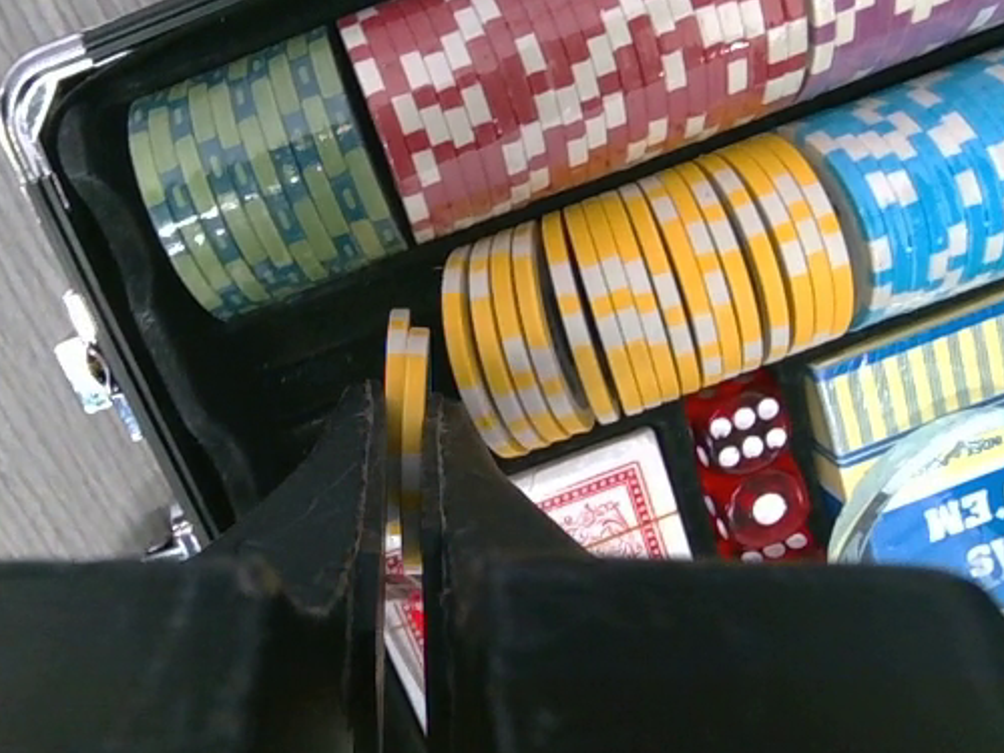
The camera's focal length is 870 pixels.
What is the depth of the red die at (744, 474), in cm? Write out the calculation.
Physical size ≈ 1.8 cm
Opposite edges: (704, 485), (793, 462)
Size in the image = sqrt((793 - 704)^2 + (485 - 462)^2) = 92 px
Depth = focal length * physical size / size in the image = 870 * 1.8 / 92 = 17.0 cm
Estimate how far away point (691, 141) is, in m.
0.146
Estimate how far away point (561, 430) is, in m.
0.154
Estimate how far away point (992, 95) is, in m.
0.144
